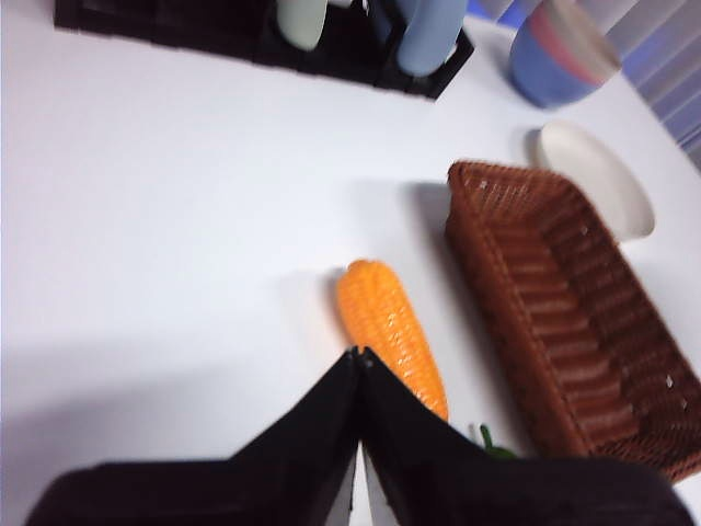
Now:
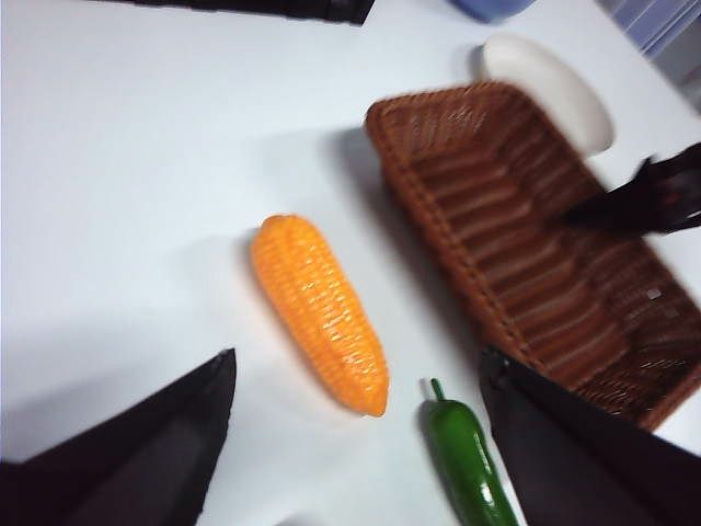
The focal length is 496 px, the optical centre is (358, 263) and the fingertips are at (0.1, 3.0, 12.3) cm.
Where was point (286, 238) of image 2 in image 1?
[372, 280]
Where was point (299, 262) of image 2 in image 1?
[382, 303]
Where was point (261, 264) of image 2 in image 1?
[347, 300]
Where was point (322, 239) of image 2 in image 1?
[400, 284]
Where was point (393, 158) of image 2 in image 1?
[471, 212]
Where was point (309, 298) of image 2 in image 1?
[388, 336]
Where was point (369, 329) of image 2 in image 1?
[435, 370]
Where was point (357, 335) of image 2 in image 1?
[426, 374]
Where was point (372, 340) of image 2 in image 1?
[438, 380]
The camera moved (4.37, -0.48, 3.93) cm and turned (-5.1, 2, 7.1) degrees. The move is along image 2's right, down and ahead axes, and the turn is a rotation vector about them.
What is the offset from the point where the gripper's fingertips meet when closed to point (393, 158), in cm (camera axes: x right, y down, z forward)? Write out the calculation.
Same point in image 1: (471, 212)
Lens distortion: small
Without the rotation = (471, 212) rotated by (5.1, -2, -7.1) degrees = (445, 155)
Disparity in x = 445 - 393 = 52 px
Pixels from centre = 445 - 358 = 87 px
Depth = (focal length × move right - pixels from centre × move ahead) / disparity = (496 × 4.37 - 87 × 3.93) / 52 = (2167.52 - 341.91) / 52 = 1825.61 / 52 = 35.1 cm
Right of the camera = (x - centre x) × depth / focal length = (393 - 358) × 35.1 / 496 = 2.5 cm
Down from the camera = (y - centre y) × depth / focal length = (158 - 263) × 35.1 / 496 = -7.4 cm
Offset = (right, down, depth) - fingertips = (2.5, -7.4, 35.1) - (0.1, 3.0, 12.3) = (2.4, -10.4, 22.8) cm
Between the fingers? no
